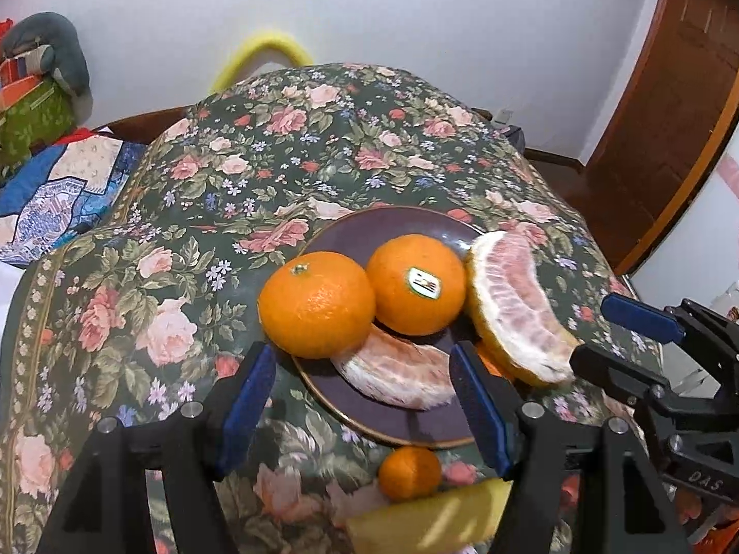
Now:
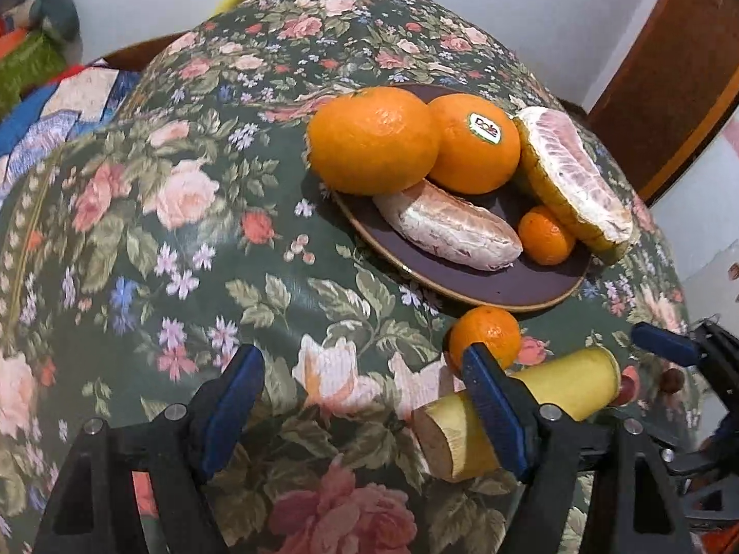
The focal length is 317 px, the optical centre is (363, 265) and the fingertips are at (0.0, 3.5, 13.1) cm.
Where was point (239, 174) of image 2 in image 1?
[213, 319]
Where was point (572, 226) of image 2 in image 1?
[508, 368]
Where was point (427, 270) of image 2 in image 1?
[362, 416]
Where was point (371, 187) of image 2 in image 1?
[311, 355]
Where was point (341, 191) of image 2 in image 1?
[289, 352]
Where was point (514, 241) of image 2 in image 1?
[447, 385]
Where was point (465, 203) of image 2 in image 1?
[410, 344]
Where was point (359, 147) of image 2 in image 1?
[296, 328]
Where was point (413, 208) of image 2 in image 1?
[354, 362]
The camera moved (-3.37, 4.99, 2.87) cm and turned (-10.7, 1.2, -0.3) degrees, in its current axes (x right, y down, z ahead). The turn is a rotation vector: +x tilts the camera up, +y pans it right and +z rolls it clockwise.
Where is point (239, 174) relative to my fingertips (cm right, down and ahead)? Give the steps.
Match in image 1: (213, 319)
Lens distortion: too large to triangulate
Estimated depth ≈ 16.3 cm
Right of the camera ≈ -7.0 cm
Down from the camera ≈ -5.1 cm
From the fingertips = (right, down, depth) - fingertips = (-7.0, -5.1, 16.3) - (0.0, 3.5, 13.1) = (-7.0, -8.6, 3.2) cm
Between the fingers? no
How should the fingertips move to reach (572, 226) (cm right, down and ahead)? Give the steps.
Match in image 1: (508, 368)
Lens distortion: too large to triangulate
Estimated depth ≈ 14.3 cm
Right of the camera ≈ 11.3 cm
Down from the camera ≈ -2.1 cm
From the fingertips = (right, down, depth) - fingertips = (11.3, -2.1, 14.3) - (0.0, 3.5, 13.1) = (11.3, -5.6, 1.2) cm
Between the fingers? no
